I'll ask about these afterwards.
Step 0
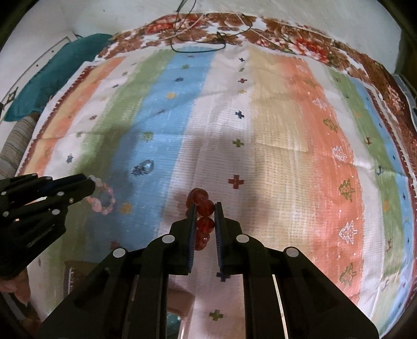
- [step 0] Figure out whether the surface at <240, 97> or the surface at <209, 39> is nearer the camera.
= surface at <240, 97>
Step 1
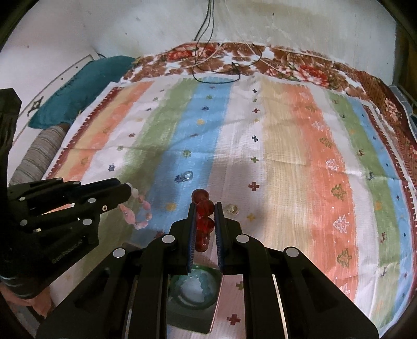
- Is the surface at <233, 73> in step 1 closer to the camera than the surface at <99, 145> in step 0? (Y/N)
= N.
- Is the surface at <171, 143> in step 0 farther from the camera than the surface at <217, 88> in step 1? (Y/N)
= N.
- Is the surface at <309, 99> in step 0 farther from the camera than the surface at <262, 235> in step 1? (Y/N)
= Y.
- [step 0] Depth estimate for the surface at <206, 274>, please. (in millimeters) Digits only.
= 154
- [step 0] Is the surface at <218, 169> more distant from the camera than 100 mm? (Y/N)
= Y.
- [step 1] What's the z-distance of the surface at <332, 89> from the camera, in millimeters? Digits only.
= 463
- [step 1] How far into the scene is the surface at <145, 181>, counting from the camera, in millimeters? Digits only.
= 316
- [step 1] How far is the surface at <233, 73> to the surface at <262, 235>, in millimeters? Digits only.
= 600
